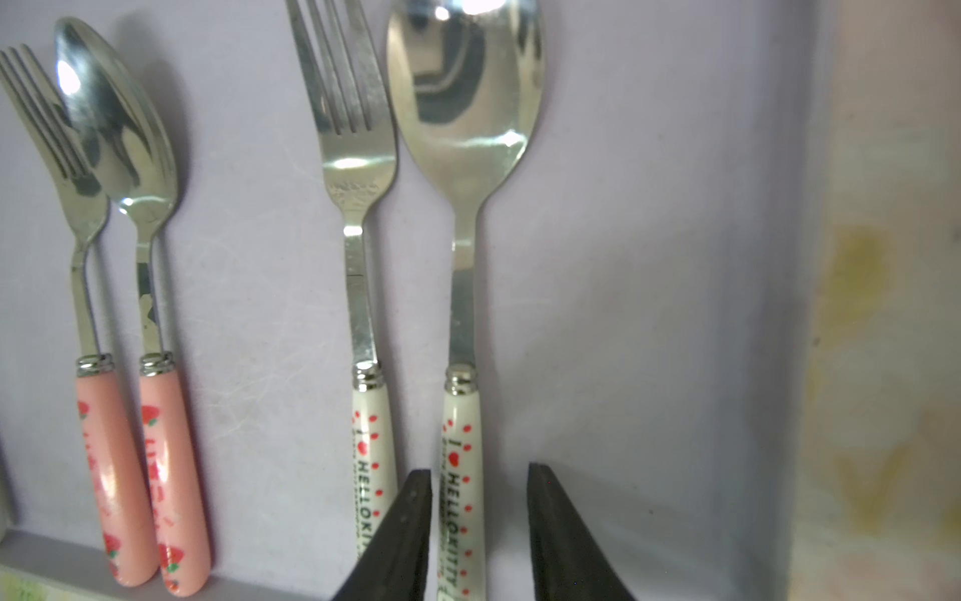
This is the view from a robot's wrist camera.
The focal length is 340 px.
In the wrist camera image, what side-to-side and up-down translation aligns the tool tip with the spoon at (x=111, y=111)? Answer: left by 4.1 in, up by 3.5 in
How far does the arm still need to advance before the fingertips are even with the spoon at (x=111, y=111)? Answer: 1.7 in
Operator check: the tray at (x=645, y=266) left or right of TCP? Answer: right
Tell me how far into the scene the tray at (x=645, y=266) sits, measured from the camera. Answer: 3.2 in
